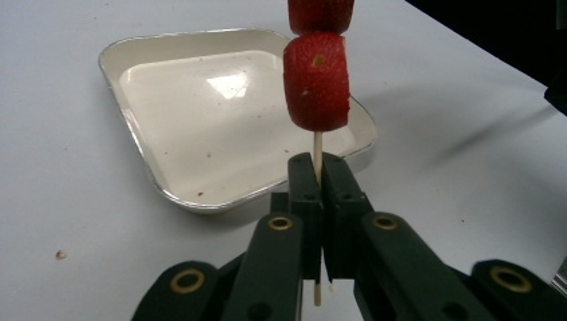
Operator: So how far is the spot at pixel (437, 198) from the spot at pixel (213, 141) in millimeters? Reply in plain English.
Robot: Approximately 155 mm.
Operator: So how far is the spot at pixel (384, 190) from the spot at pixel (100, 171) in millimeters? Reply in plain English.
Robot: Approximately 167 mm.
Operator: So how far is the spot at pixel (206, 113) from the spot at pixel (542, 166) in millimeters? Reply in plain English.
Robot: Approximately 286 mm.
Operator: Need depth of the spot at pixel (384, 190) from the camera. [millimeters] Reply in plain English.
Robot: About 190 mm.
Operator: Along the viewing direction, how far away is the spot at pixel (10, 123) in millimeters? Reply in plain English.
Robot: It's about 157 mm away.
